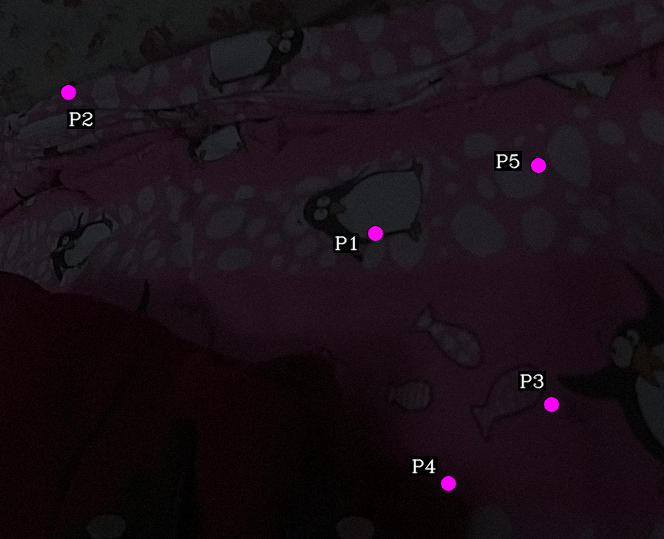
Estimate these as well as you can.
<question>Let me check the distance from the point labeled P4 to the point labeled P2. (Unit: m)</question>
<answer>Around 0.282 m, point to point.</answer>
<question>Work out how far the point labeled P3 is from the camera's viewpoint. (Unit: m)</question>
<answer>About 0.107 m.</answer>
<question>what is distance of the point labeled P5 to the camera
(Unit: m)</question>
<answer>Around 0.161 m.</answer>
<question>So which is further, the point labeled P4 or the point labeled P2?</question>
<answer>I'd go with the point labeled P2.</answer>
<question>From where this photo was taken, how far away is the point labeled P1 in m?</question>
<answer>0.175 m, roughly.</answer>
